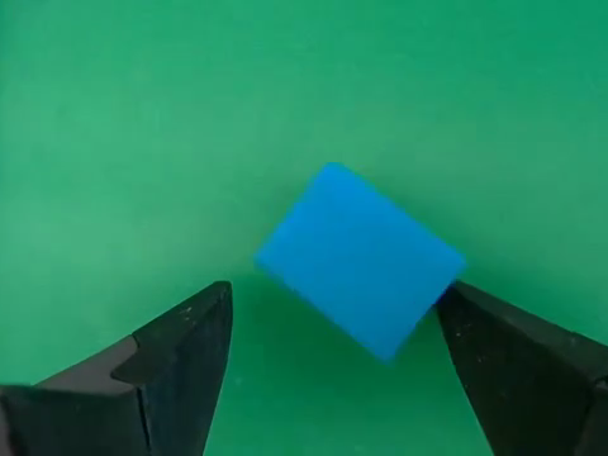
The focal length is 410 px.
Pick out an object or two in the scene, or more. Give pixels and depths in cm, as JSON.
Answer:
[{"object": "blue cube", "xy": [357, 259], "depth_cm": 9.5}]

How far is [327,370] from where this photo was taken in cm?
12.1

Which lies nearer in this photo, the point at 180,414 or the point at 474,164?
the point at 180,414

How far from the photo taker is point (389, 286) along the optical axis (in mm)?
94

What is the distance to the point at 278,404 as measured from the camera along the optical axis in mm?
122

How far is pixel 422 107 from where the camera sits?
122 millimetres

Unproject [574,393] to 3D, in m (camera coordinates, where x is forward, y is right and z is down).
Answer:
(0.061, 0.040, 0.025)

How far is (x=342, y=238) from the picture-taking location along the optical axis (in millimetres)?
95

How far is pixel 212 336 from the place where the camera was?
0.09 m

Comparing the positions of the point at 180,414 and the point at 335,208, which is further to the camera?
the point at 335,208

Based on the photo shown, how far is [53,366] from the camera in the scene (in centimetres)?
12.8

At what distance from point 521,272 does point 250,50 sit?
104mm

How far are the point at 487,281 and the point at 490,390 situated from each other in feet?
0.14

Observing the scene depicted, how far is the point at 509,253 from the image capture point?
118mm

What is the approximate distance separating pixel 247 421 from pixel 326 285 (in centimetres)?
5.7

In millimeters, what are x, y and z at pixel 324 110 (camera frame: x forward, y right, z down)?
(124, 6, -35)

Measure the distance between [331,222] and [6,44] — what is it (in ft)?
0.41

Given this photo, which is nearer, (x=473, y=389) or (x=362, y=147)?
(x=473, y=389)
